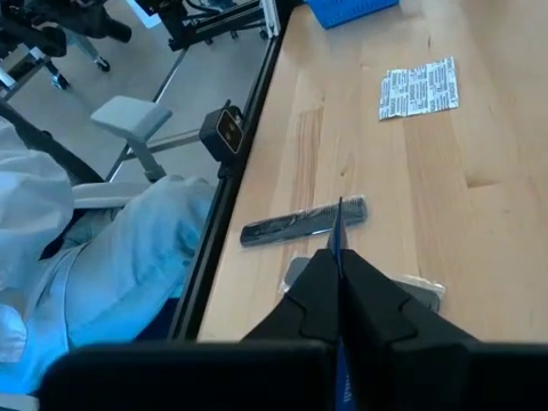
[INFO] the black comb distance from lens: 35.4 cm
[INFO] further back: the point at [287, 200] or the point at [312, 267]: The point at [287, 200]
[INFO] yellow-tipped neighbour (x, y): Not in frame
